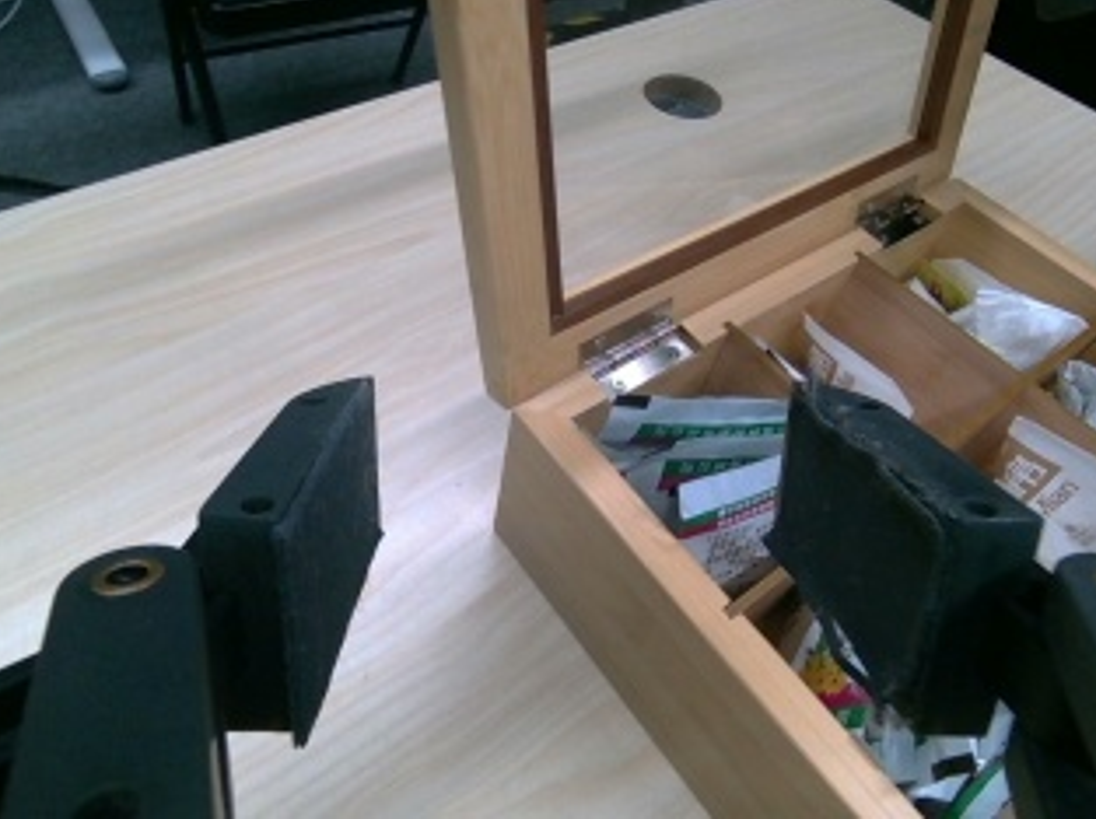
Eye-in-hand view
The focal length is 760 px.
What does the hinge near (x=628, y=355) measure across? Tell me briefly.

Something like 1.7 centimetres.

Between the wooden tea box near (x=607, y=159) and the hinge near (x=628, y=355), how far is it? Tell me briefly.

Roughly 5.9 centimetres.

